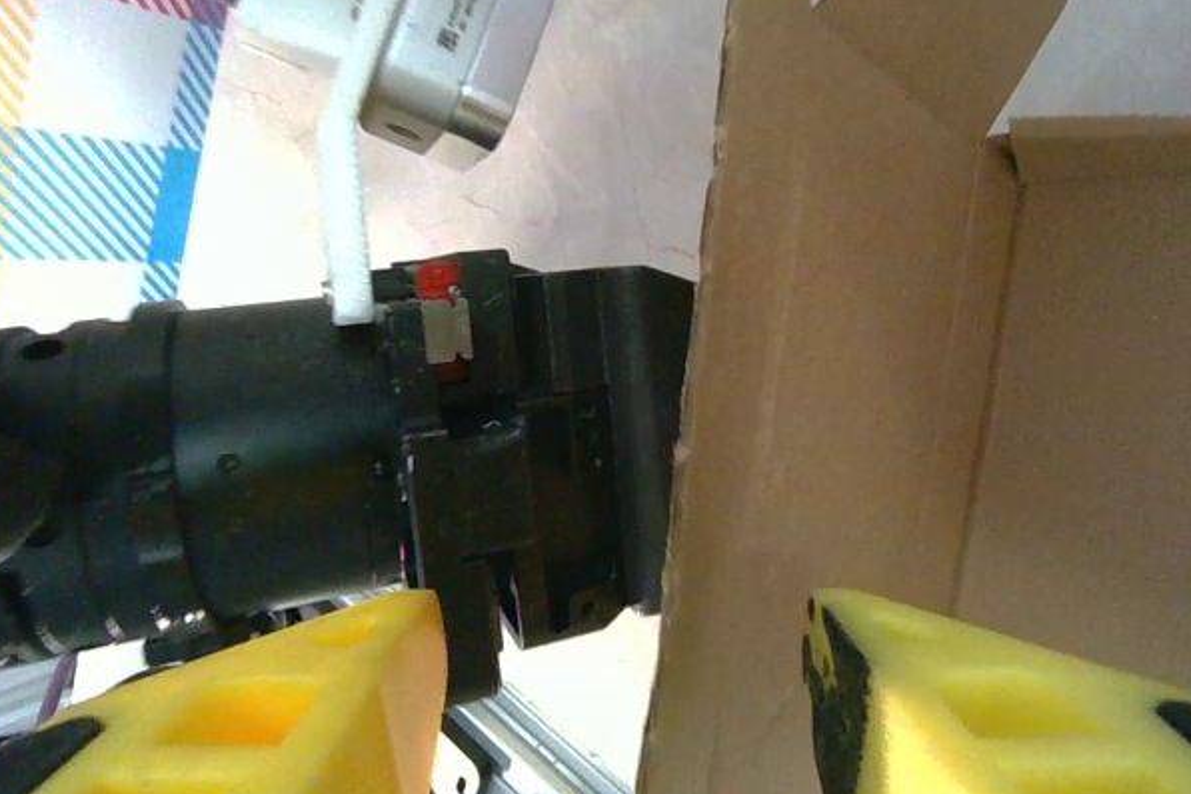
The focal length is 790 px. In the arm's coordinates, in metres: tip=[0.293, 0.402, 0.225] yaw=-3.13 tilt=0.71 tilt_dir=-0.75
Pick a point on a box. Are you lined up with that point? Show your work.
Box: at (1064, 471)
Spot straight below the gripper: (938, 434)
Offset right in the image ≈ 0.038 m
Offset up in the image ≈ -0.009 m
Image right, in the arm's axes = (cos(yaw), sin(yaw)) = (cos(-3.13), sin(-3.13)) = (-1.000, -0.012)
Image up, in the arm's axes = (-sin(yaw), cos(yaw)) = (0.012, -1.000)
Move = offset right · image right + offset up · image up = 0.038 · (-1.000, -0.012) + (-0.009) · (0.012, -1.000) = (-0.038, 0.009) m
Goal = tip + move = (0.293, 0.402) + (-0.038, 0.009) = (0.255, 0.411) m
Length of the move = √((-0.038)² + 0.009²) = 0.039 m
Lined up (within 0.02 m)? 0.039 ≥ 0.02, so no
